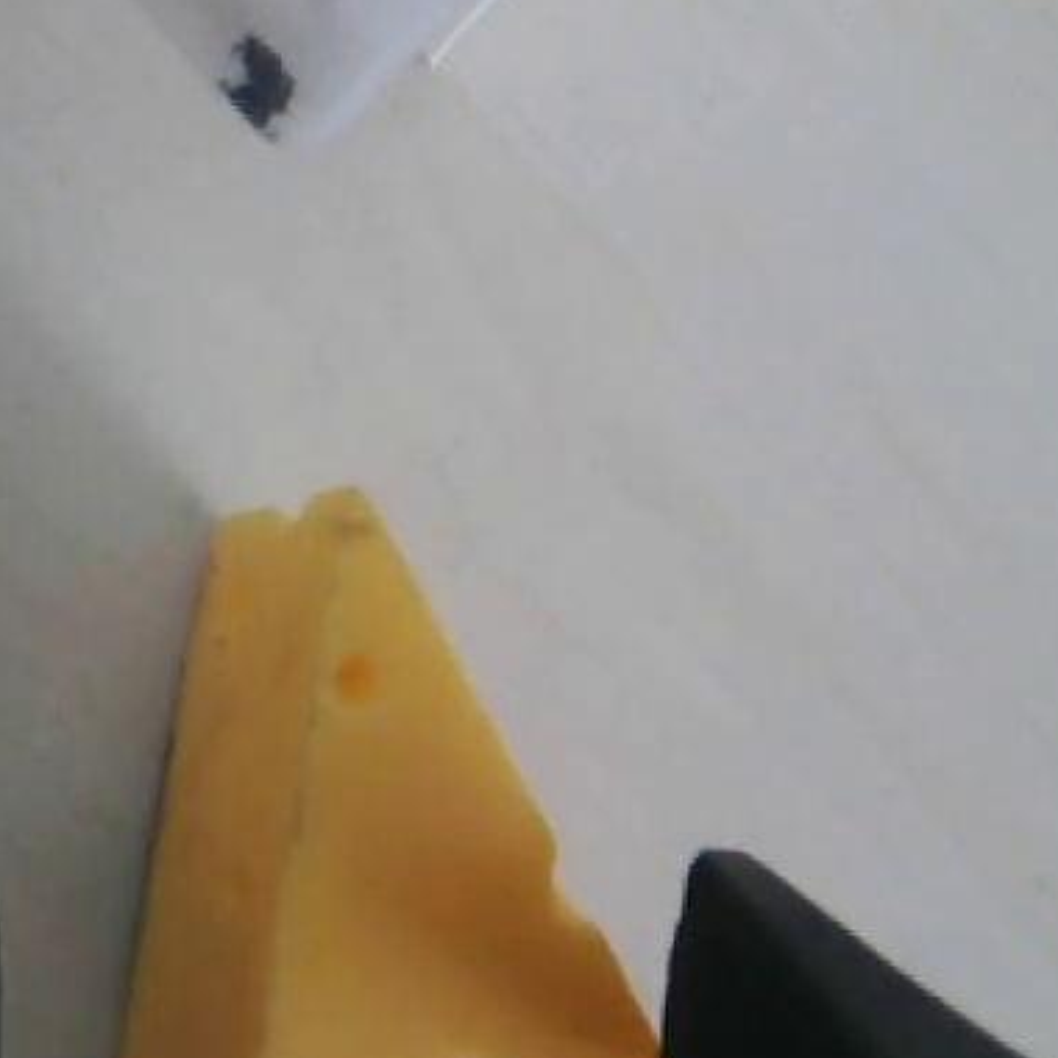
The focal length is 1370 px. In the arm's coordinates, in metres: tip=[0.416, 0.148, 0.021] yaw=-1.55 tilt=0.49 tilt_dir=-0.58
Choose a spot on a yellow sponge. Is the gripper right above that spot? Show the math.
Yellow sponge: at (371, 909)
Going straight down, the gripper lands at: (329, 962)
Offset right in the picture: about 0.000 m
Offset up in the picture: about 0.006 m
Picture right, in the arm's axes = (cos(yaw), sin(yaw)) = (cos(-1.55), sin(-1.55)) = (0.021, -1.000)
Picture up, in the arm's axes = (-sin(yaw), cos(yaw)) = (1.000, 0.021)
Move = offset right * picture right + offset up * picture up = 0.000 * (0.021, -1.000) + 0.006 * (1.000, 0.021) = (0.006, 0.000) m
Goal = tip + move = (0.416, 0.148) + (0.006, 0.000) = (0.422, 0.148) m
Distance to move = sqrt(0.006^2 + 0.000^2) = 0.006 m
Lined up (within 0.02 m)? 0.006 < 0.02, so yes
